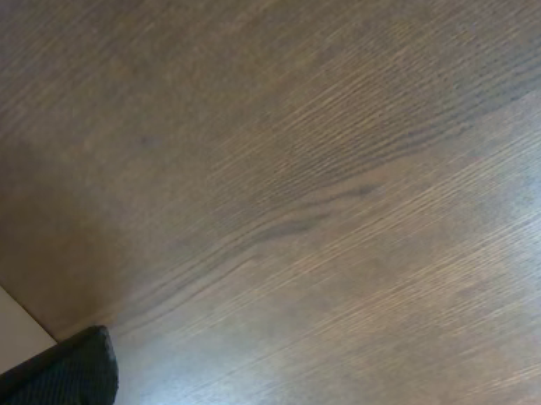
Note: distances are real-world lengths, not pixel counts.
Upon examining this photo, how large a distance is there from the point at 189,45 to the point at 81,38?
75 mm

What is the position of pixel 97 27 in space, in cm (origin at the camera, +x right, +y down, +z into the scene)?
(-11.3, -11.6, 31.2)

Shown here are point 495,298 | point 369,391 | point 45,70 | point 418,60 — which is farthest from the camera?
point 369,391

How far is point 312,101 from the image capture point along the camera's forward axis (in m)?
0.292

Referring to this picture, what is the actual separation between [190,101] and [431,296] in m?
0.217

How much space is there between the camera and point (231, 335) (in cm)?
37.1

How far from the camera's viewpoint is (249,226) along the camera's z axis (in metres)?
0.334

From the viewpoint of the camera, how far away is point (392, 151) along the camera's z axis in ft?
0.949

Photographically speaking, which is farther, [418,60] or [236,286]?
[236,286]

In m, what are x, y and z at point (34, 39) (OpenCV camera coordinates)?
(-0.158, -0.111, 0.327)

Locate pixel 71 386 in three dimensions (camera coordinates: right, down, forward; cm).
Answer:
(-3.4, 3.2, 8.6)

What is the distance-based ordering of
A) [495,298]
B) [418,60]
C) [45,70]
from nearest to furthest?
[418,60] < [495,298] < [45,70]

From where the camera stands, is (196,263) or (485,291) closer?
(485,291)

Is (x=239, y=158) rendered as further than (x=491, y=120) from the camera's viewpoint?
Yes

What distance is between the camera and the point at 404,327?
0.331 metres

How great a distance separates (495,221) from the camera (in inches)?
11.29

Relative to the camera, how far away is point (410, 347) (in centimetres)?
33.5

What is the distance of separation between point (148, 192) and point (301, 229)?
0.375 ft

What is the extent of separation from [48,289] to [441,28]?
0.360 metres

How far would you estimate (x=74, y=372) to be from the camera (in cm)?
8.7

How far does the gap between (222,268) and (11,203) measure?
0.561 feet

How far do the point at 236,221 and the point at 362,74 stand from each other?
0.137 metres

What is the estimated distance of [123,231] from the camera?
0.362 m
